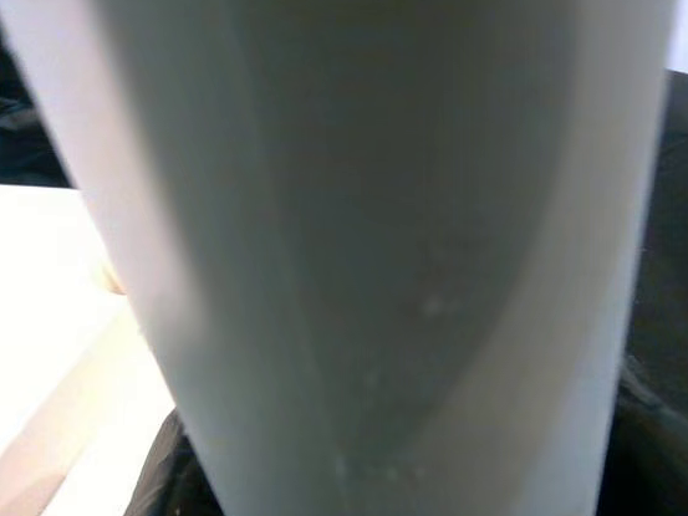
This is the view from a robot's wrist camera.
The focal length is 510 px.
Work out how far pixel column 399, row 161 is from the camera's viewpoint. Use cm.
Maybe 4 centimetres.
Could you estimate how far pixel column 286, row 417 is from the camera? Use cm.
About 5 centimetres.
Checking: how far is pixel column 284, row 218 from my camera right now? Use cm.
Somewhere near 5 centimetres.
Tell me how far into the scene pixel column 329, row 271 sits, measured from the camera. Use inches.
Depth: 2 inches.
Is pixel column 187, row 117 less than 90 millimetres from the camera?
Yes.
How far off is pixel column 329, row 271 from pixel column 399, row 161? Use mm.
12 millimetres or so.
